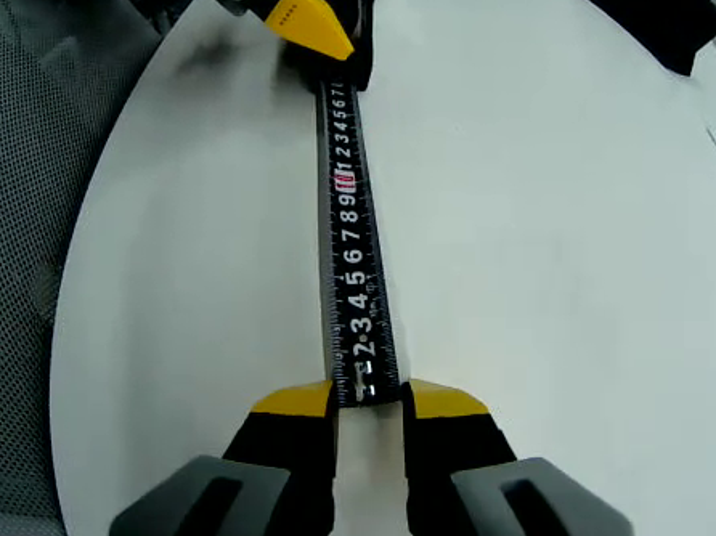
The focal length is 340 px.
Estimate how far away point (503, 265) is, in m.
0.151
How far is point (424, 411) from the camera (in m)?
0.086
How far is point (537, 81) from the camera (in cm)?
22.6
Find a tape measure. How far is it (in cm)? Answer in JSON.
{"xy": [366, 377], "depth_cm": 11.4}
